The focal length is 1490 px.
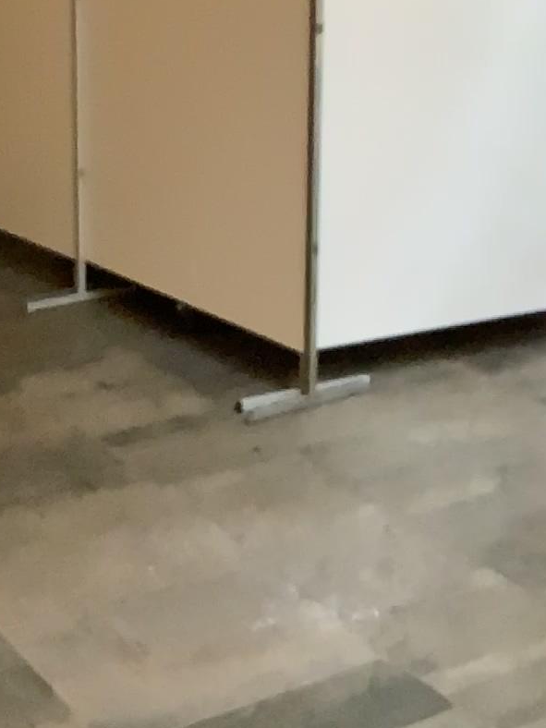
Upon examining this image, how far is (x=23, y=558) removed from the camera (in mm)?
3254

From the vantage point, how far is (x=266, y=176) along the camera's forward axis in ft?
13.5

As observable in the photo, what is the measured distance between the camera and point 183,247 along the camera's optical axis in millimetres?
4508

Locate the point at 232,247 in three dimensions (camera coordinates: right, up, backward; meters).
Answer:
(-0.12, 0.34, -4.29)

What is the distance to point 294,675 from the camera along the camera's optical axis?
2.86 m

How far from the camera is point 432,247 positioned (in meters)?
4.30

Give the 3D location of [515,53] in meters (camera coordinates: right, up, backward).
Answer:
(0.70, 0.89, -4.24)

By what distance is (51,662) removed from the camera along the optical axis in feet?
9.41

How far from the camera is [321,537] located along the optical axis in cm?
340

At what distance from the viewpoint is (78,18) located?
473 centimetres

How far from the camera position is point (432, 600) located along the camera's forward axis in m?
3.14
